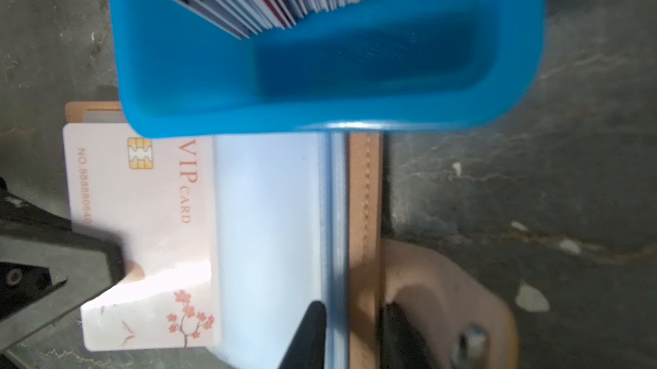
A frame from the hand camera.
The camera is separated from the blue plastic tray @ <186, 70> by 87 mm.
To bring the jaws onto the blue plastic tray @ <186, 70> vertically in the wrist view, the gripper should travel 66 mm up.
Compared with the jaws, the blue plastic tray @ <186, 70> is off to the left.
